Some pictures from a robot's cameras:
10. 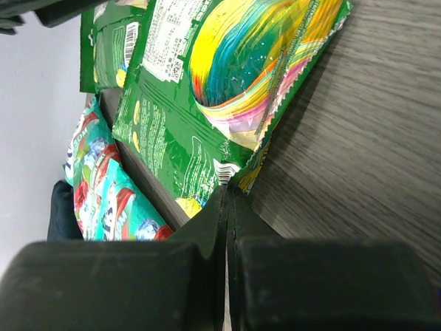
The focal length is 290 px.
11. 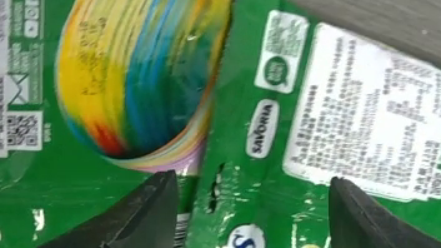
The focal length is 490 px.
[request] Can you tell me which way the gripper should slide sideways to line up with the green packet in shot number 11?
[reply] right
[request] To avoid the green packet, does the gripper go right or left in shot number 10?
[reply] right
